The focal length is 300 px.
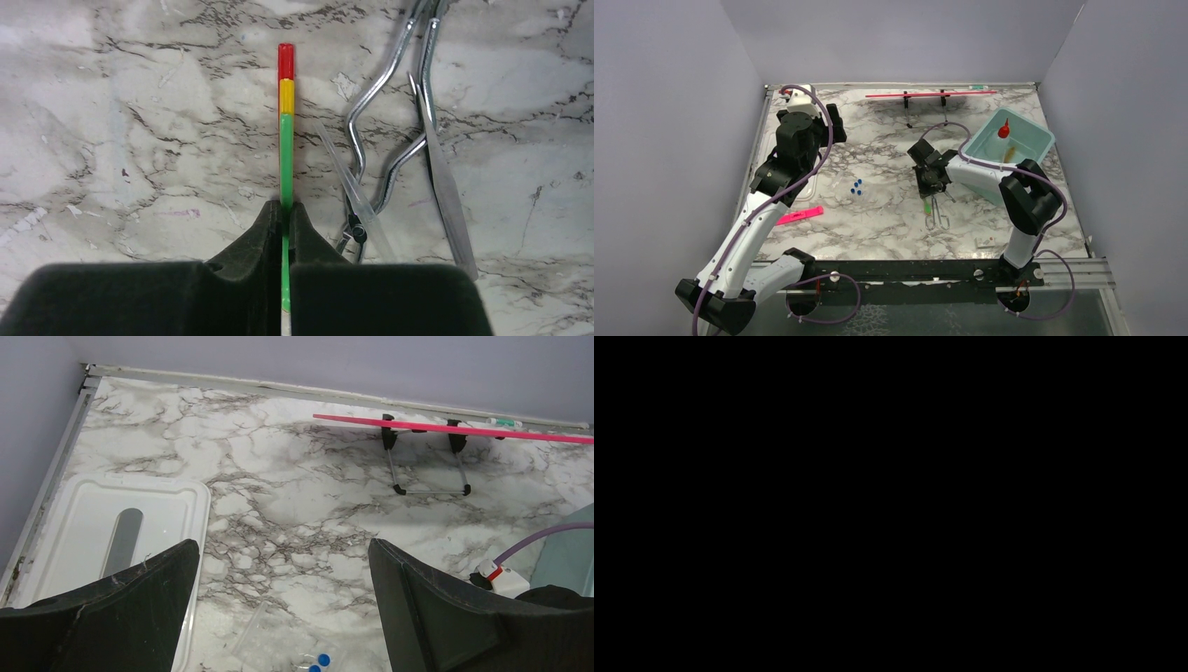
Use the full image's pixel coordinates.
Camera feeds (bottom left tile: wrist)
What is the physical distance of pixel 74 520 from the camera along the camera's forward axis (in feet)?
1.41

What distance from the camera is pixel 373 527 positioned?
1.696 ft

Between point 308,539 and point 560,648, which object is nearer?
point 560,648

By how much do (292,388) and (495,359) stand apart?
15.56 inches

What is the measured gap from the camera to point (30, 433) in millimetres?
470

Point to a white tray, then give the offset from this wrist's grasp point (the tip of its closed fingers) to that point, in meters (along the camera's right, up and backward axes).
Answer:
(161, 511), offset (-0.201, 0.012, -0.306)

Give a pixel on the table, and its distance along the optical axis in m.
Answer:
[315, 497], 0.524 m

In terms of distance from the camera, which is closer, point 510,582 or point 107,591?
point 107,591

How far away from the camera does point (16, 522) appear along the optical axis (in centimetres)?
44.4

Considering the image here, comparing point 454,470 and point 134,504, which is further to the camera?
point 454,470

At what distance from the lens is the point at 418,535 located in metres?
0.52

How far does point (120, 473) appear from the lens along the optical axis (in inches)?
19.15

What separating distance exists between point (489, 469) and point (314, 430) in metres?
0.37

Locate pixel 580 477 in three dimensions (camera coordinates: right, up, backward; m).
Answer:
(0.608, 0.066, -0.651)

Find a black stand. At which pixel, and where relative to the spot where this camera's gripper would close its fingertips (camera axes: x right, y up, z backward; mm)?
[387, 441], offset (177, 148, -441)

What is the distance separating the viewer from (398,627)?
4.29 inches

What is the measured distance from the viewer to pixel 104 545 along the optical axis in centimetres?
42.0

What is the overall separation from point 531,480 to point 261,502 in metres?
0.56

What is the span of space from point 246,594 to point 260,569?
4.1 centimetres

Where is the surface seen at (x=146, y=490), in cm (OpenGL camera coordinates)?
(-23.8, 2.8, -46.8)
